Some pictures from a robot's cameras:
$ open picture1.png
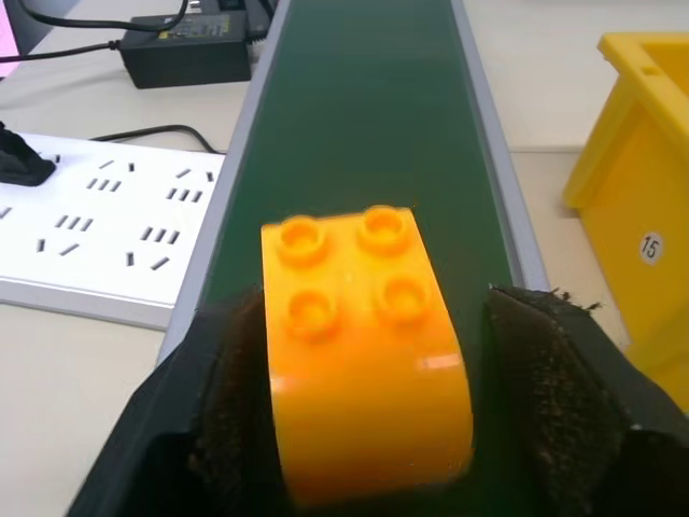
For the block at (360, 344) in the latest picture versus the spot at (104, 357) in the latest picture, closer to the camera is the block at (360, 344) in the latest picture.
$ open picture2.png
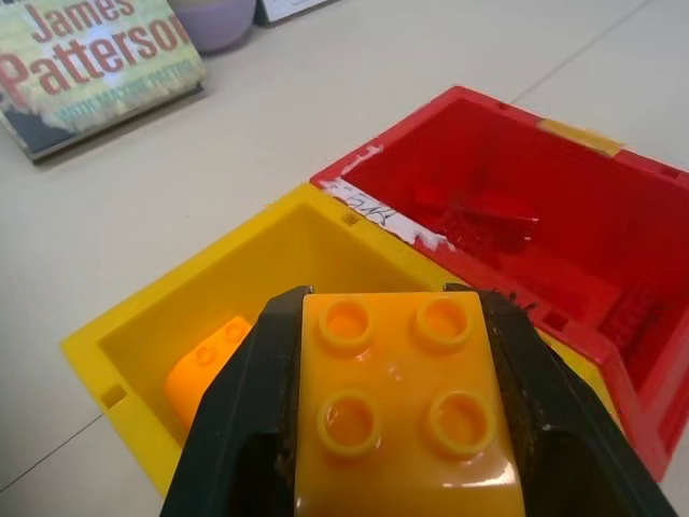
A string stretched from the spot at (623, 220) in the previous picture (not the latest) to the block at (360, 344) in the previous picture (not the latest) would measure 153 millimeters.
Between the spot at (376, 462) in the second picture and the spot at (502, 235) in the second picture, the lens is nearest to the spot at (376, 462) in the second picture.
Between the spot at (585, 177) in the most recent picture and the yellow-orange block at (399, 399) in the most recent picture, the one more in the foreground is the yellow-orange block at (399, 399) in the most recent picture.
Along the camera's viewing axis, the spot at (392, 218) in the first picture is 87 millimeters out.
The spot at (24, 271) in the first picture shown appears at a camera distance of 175 millimeters.
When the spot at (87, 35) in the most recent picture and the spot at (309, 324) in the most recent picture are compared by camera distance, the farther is the spot at (87, 35) in the most recent picture.
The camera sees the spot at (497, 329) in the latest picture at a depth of 78 millimeters.
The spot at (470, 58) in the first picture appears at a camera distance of 178 millimeters.
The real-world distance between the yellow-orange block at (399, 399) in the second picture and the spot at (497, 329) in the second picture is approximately 23 millimeters.
